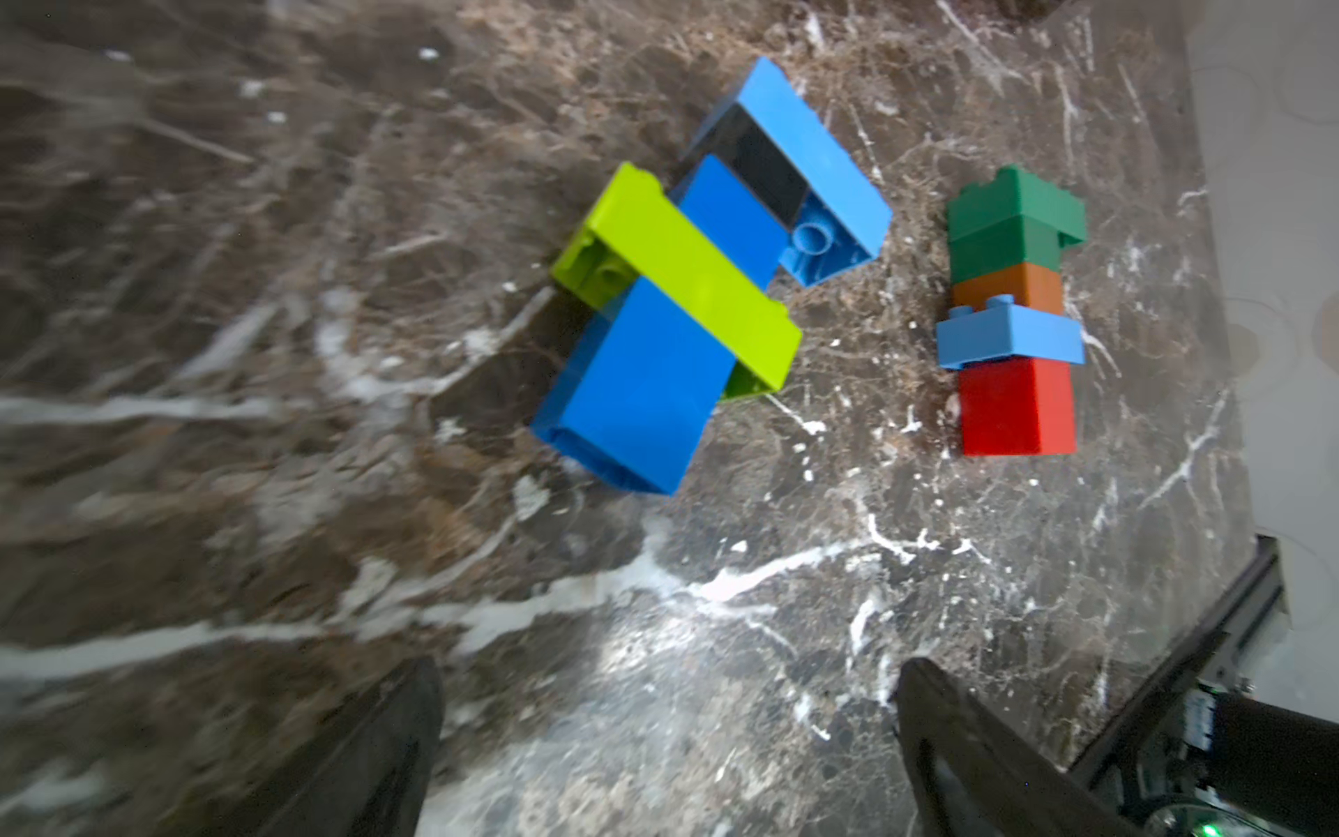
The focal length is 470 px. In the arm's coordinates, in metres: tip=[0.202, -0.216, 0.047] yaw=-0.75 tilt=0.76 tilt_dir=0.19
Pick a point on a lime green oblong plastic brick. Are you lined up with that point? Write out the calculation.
Lime green oblong plastic brick: at (634, 239)
Spot straight below the gripper: (591, 629)
Gap right in the image ≈ -0.004 m
Gap up in the image ≈ 0.091 m
Image right, in the arm's axes = (cos(yaw), sin(yaw)) = (cos(-0.75), sin(-0.75)) = (0.732, -0.682)
Image up, in the arm's axes = (-sin(yaw), cos(yaw)) = (0.682, 0.732)
Move = gap right × image right + gap up × image up = -0.004 × (0.732, -0.682) + 0.091 × (0.682, 0.732) = (0.059, 0.069) m
Goal = tip + move = (0.202, -0.216) + (0.059, 0.069) = (0.261, -0.147) m
Length of the move = √(0.059² + 0.069²) = 0.091 m
Lined up (within 0.02 m)? 0.091 ≥ 0.02, so no
